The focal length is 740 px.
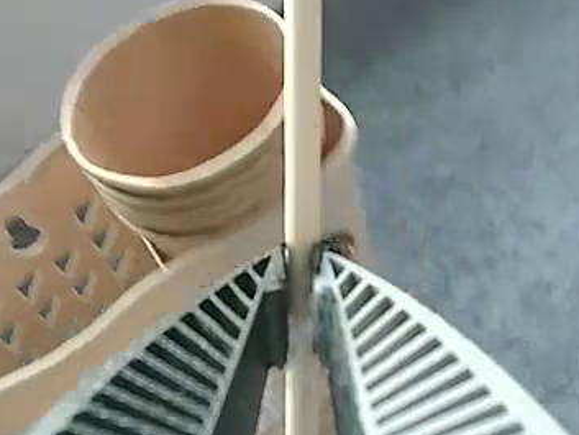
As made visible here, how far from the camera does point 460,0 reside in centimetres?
50.7

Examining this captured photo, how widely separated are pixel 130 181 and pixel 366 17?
1.163ft

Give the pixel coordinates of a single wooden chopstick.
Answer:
[302, 5]

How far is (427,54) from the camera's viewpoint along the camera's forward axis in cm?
47.9

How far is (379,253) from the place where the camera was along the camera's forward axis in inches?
15.38

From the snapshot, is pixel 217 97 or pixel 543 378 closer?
pixel 217 97

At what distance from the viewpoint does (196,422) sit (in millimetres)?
95

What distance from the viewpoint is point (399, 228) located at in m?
0.397

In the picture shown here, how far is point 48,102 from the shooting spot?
477 mm

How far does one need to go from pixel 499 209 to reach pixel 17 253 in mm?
241

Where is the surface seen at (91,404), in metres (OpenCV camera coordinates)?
(-0.024, 0.023, 0.095)

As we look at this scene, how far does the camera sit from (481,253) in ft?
1.237

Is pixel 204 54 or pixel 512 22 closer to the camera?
pixel 204 54

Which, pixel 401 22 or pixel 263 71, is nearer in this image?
pixel 263 71

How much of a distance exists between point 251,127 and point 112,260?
8.0 cm

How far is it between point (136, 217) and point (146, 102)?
2.14 inches

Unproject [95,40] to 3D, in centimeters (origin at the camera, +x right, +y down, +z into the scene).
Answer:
(-12.4, -11.4, 47.2)

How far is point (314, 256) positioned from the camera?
132mm
